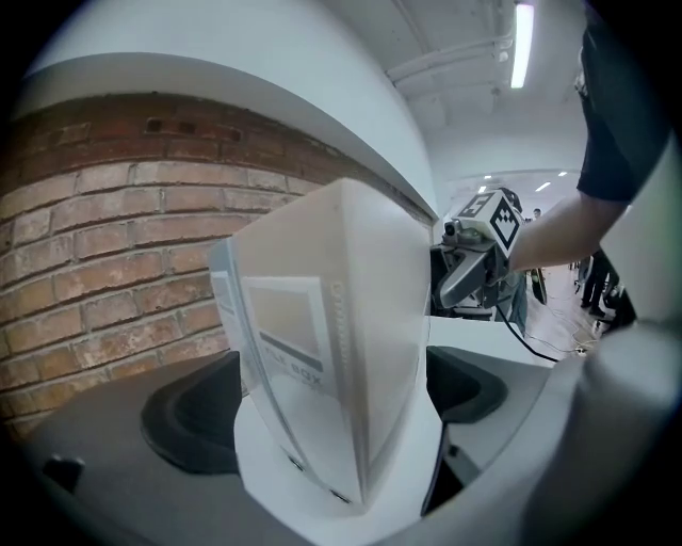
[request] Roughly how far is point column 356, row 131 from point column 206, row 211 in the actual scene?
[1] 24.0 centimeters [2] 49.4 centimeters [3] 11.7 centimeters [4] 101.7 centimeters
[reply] 2
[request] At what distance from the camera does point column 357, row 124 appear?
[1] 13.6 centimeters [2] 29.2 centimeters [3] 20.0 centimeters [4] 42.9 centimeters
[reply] 4
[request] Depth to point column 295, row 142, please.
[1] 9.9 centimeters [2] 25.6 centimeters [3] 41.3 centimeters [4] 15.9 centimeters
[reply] 3
